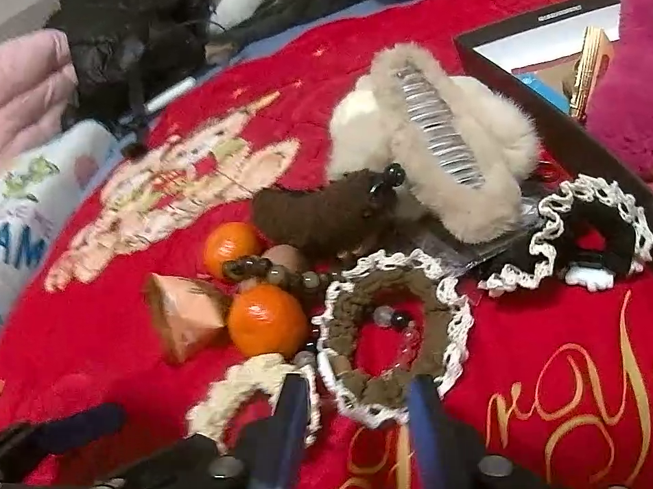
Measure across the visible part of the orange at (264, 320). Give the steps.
Actual size ≈ 4.0 cm
Edges: (227, 319), (308, 323)
Size in the image = √((308 - 227)² + (323 - 319)²) = 81 px
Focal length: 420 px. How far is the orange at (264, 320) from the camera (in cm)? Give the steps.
Depth = focal length · actual size / size in the image = 420 · 4.0 / 81 = 20.7 cm
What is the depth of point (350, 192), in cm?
18.9
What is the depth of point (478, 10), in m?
0.44
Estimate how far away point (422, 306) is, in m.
0.17
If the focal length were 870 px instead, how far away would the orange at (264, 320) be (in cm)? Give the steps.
Depth = focal length · actual size / size in the image = 870 · 4.0 / 81 = 43.0 cm
